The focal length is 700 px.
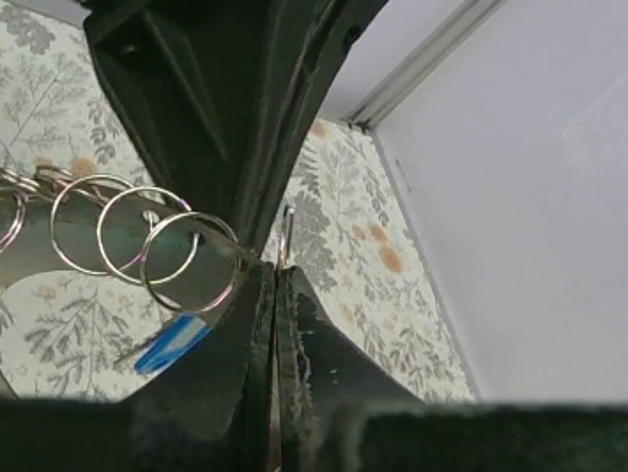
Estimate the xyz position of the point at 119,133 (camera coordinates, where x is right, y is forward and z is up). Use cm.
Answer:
(-19.7, 68.8, 10.4)

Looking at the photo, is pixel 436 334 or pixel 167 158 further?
pixel 436 334

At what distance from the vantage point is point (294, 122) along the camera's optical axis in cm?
19.6

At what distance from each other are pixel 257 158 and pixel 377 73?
87.7 centimetres

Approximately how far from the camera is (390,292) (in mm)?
844

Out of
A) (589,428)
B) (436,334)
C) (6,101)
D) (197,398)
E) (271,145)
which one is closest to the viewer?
(589,428)

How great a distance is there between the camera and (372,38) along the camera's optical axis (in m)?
0.965

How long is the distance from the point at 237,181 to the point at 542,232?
2.339 ft

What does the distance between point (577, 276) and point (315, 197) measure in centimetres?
31.5

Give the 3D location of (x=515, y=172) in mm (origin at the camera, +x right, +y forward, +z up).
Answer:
(253, 881, 81)

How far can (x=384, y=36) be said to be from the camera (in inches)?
38.03

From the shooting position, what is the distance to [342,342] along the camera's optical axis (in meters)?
0.103

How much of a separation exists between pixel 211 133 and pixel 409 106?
876mm

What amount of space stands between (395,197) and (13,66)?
0.540m

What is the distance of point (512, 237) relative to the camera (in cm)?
87.1

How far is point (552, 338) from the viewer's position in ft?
2.662

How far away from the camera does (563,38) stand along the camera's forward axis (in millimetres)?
858

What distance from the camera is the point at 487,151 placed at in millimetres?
918

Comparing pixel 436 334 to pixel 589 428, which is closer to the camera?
pixel 589 428

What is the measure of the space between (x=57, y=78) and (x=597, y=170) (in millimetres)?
599

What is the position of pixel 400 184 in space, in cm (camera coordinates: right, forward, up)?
(12.5, 101.2, 7.6)

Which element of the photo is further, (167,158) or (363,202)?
(363,202)

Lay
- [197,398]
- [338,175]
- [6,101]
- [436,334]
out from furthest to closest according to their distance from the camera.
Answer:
[338,175]
[436,334]
[6,101]
[197,398]
